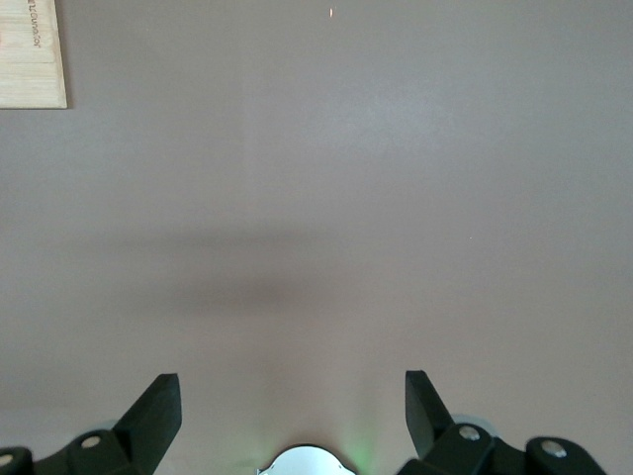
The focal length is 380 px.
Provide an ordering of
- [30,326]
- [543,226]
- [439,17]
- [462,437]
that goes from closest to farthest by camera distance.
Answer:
[462,437] < [439,17] < [543,226] < [30,326]

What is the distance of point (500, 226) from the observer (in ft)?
2.056

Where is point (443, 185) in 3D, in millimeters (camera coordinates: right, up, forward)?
(201, 86, 616)

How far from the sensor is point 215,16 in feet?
1.879

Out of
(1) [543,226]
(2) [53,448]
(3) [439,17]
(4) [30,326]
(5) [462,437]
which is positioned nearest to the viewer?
(5) [462,437]

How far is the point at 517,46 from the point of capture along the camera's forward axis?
57.5 cm

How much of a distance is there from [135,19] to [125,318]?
48.5 centimetres

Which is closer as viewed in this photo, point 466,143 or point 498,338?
point 466,143

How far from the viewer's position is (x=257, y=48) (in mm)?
581

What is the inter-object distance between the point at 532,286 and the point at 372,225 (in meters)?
0.294

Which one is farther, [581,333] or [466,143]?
[581,333]

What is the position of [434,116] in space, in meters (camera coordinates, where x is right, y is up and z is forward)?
(0.181, 0.192, 0.596)

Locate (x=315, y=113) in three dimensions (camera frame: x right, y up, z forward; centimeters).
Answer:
(-0.6, 19.6, 59.7)

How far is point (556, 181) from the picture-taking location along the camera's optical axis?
0.612m

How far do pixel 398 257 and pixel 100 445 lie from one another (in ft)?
1.872

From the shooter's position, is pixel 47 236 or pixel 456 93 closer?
pixel 456 93

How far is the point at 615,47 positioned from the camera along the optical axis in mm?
573

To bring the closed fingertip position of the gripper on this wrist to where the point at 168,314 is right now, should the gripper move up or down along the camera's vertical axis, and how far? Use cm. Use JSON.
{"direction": "down", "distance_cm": 7.1}

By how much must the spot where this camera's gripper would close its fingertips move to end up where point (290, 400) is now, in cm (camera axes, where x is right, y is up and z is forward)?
(-4.1, -23.3, 52.9)

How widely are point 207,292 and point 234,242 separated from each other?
10.1 cm

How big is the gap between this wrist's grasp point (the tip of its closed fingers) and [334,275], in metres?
0.484

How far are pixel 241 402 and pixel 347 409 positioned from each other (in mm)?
193

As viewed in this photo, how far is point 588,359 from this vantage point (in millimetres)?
669

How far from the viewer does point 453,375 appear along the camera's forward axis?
26.71 inches

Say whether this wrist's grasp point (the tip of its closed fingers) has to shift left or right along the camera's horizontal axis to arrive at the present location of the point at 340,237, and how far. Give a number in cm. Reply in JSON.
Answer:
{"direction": "right", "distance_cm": 4.7}

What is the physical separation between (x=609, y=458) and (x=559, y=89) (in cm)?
67.0

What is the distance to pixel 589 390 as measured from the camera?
0.680 m
